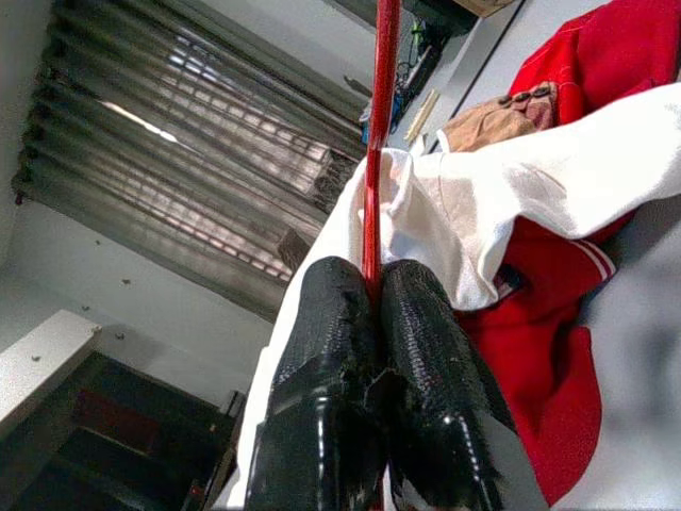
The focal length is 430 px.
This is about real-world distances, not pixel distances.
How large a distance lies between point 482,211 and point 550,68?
0.662 feet

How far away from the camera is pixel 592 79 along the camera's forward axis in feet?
0.965

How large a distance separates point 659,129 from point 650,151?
11 millimetres

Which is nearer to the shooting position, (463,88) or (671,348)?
(671,348)

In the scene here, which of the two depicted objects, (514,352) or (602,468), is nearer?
(602,468)

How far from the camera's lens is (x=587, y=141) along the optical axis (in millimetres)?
200

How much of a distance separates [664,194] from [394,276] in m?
0.159

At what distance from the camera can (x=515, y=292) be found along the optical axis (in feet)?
0.751

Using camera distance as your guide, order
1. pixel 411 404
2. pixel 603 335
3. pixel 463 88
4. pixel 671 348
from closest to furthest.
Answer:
pixel 411 404 < pixel 671 348 < pixel 603 335 < pixel 463 88

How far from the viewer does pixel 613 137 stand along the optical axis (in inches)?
7.52

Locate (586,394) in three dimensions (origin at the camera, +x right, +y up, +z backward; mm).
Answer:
(117, -66, -201)

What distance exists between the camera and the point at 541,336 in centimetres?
22.2

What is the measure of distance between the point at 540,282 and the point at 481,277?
0.179ft

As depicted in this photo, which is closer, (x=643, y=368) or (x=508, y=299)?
(x=643, y=368)

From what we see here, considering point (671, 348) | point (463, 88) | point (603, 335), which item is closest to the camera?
point (671, 348)

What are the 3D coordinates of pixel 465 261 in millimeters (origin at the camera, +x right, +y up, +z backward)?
(57, -4, -192)

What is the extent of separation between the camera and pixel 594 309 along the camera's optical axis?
0.226 meters

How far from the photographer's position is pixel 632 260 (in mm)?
218

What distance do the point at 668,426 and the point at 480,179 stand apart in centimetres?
12.7

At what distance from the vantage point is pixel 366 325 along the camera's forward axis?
0.226ft

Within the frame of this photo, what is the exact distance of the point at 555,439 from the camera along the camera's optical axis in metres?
0.195

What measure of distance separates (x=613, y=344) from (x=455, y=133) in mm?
210

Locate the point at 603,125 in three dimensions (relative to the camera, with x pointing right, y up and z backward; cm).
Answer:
(12.3, 5.9, -19.7)
